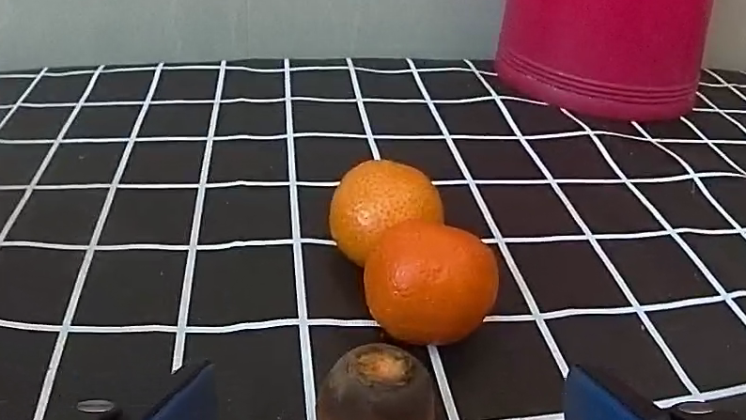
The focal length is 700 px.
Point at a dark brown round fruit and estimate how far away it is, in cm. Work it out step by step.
Pixel: (375, 404)
Edge pixels: (317, 409), (434, 409)
Span in pixels = 434 - 317 = 117 px
Actual span ~ 2.8 cm
Distance = focal length * actual span / span in pixels = 700 * 2.8 / 117 = 16.8 cm
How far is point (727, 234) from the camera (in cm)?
27.9
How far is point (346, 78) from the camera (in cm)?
40.1
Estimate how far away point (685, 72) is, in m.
0.385
